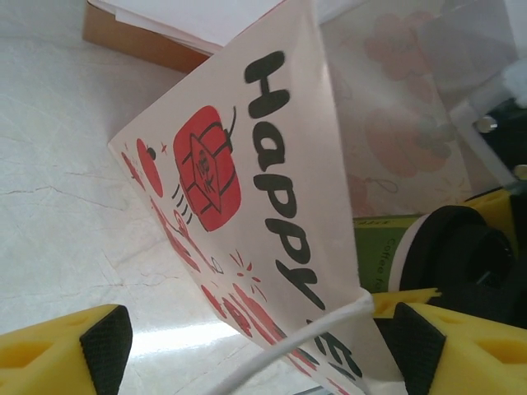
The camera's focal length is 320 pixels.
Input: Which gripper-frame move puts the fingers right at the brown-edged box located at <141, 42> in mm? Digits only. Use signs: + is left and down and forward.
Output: (98, -72, 229)
